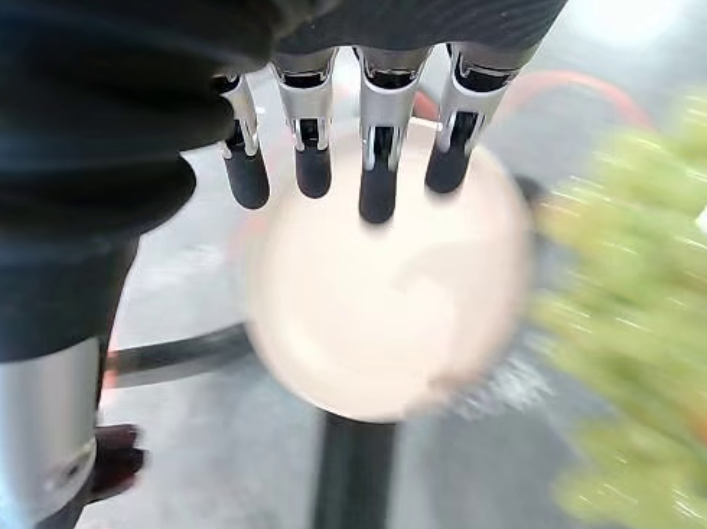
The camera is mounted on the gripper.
(1) Pixel <430, 5> — depth? Tell me briefly.
Solution: From the viewpoint of this photo, pixel <430, 5> is 79 mm away.
(2) Pixel <178, 150> — depth? Tell me briefly.
Solution: From the viewpoint of this photo, pixel <178, 150> is 60 mm away.
(3) Pixel <351, 348> — depth? Tell me briefly.
Solution: From the viewpoint of this photo, pixel <351, 348> is 308 mm away.
(4) Pixel <473, 263> — depth? Tell me briefly.
Solution: From the viewpoint of this photo, pixel <473, 263> is 273 mm away.
(5) Pixel <452, 72> — depth? Tell me briefly.
Solution: From the viewpoint of this photo, pixel <452, 72> is 121 mm away.
(6) Pixel <432, 372> — depth? Tell me briefly.
Solution: From the viewpoint of this photo, pixel <432, 372> is 275 mm away.
